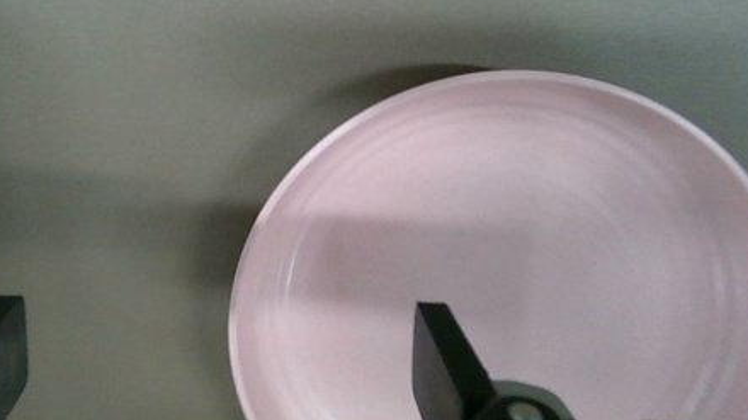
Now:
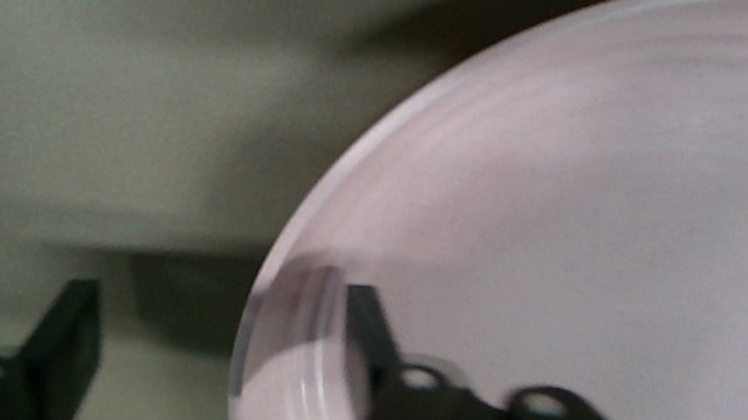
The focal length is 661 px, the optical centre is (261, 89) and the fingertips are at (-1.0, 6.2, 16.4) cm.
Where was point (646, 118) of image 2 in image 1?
[474, 148]
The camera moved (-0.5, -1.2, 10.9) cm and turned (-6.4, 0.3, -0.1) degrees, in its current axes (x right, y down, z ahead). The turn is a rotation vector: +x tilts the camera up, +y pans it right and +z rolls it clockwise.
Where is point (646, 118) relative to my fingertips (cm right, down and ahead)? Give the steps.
In image 1: (474, 148)
Lens distortion: small
Corrected for the turn = (474, 148) rotated by (6.4, -0.3, 0.1) degrees = (469, 74)
Disparity in x = 469 - 646 = -177 px
Pixels from centre = 469 - 261 = 208 px
Depth = (focal length * move right - pixels from centre * move ahead) / disparity = (661 * (-0.5) - 208 * 10.9) / (-177) = (-330.5 - 2267.2) / (-177) = -2597.7 / (-177) = 14.7 cm
Right of the camera = (x - centre x) * depth / focal length = (646 - 261) * 14.7 / 661 = 8.6 cm
Down from the camera = (y - centre y) * depth / focal length = (118 - 89) * 14.7 / 661 = 0.6 cm
From the fingertips = (right, down, depth) - fingertips = (8.6, 0.6, 14.7) - (-1.0, 6.2, 16.4) = (9.6, -5.6, -1.7) cm
Between the fingers? no
